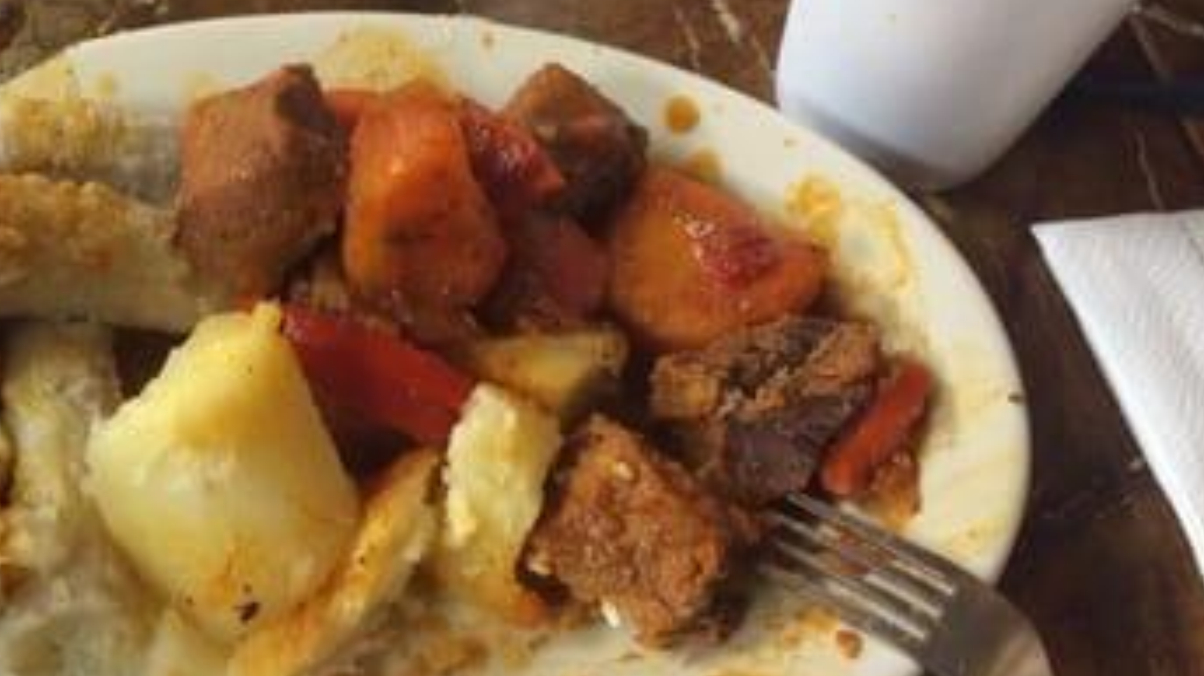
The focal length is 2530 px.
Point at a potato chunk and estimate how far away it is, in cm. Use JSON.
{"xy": [225, 478], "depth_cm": 49.9}
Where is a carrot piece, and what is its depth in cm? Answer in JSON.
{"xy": [418, 211], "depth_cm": 53.6}
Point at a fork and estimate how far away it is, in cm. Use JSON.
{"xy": [967, 653], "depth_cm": 48.8}
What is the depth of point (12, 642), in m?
0.493
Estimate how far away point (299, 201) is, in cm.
53.8
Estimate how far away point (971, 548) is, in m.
0.507
